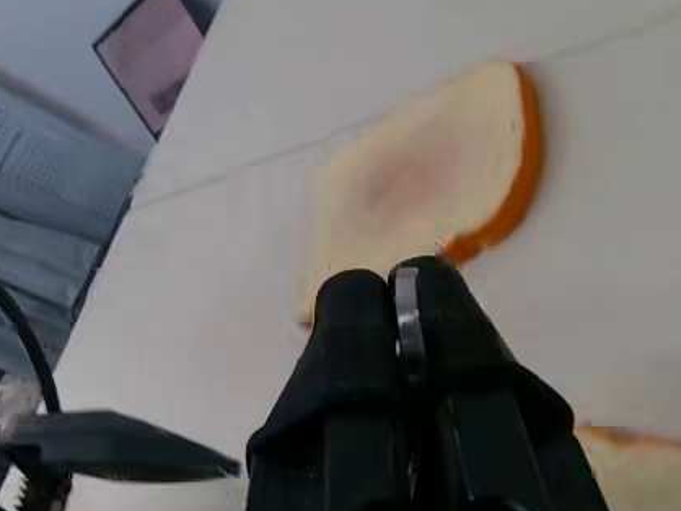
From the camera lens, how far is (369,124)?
14.86 inches

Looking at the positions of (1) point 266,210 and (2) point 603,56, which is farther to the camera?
(1) point 266,210

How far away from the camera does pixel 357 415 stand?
0.207 ft

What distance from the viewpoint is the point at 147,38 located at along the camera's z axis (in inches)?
40.42

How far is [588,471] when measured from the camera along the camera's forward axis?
63 mm

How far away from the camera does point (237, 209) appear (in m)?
0.464

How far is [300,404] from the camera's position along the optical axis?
66 mm

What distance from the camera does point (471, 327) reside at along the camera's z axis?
7.4 centimetres

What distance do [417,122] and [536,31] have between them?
0.068m

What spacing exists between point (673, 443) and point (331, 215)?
0.652 feet

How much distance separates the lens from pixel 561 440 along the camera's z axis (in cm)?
6.7

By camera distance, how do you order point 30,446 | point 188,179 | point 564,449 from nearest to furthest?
point 564,449
point 30,446
point 188,179

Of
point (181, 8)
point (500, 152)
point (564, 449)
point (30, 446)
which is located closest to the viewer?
point (564, 449)

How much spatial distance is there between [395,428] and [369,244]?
23.9cm

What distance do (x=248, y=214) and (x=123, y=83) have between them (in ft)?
2.747

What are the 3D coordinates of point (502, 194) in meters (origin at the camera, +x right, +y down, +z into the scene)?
(0.062, -0.023, 0.250)

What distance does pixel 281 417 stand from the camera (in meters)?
0.066

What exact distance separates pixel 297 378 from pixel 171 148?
24.27 inches

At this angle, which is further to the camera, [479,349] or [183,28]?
[183,28]

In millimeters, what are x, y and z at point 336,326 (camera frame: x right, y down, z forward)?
(0, 8, 78)

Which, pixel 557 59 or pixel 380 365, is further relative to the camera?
pixel 557 59

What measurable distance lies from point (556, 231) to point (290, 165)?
0.225m

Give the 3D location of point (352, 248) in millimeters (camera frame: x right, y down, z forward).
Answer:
(6, -3, 308)
